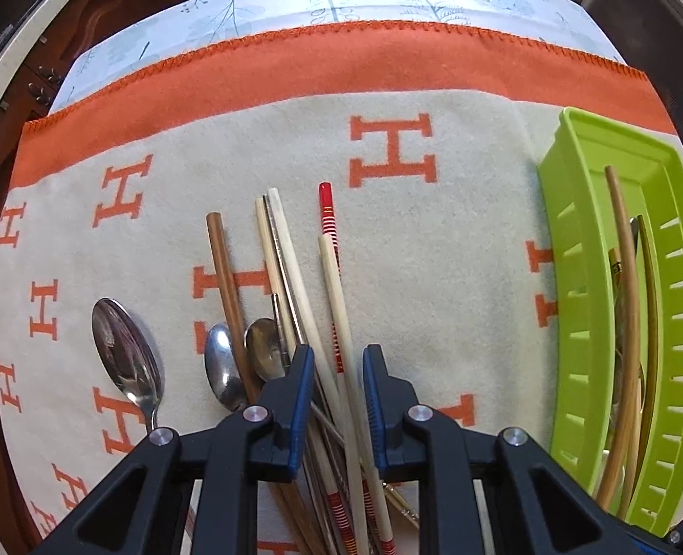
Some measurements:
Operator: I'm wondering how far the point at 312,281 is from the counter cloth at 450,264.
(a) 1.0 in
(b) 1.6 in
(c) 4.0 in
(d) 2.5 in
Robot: d
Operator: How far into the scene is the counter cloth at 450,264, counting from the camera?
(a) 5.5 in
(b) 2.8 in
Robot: a
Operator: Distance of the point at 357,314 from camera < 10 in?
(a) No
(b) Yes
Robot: b
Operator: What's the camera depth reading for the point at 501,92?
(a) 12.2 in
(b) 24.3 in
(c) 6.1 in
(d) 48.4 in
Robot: c
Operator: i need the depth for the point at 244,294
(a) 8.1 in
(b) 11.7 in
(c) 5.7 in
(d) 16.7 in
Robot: c
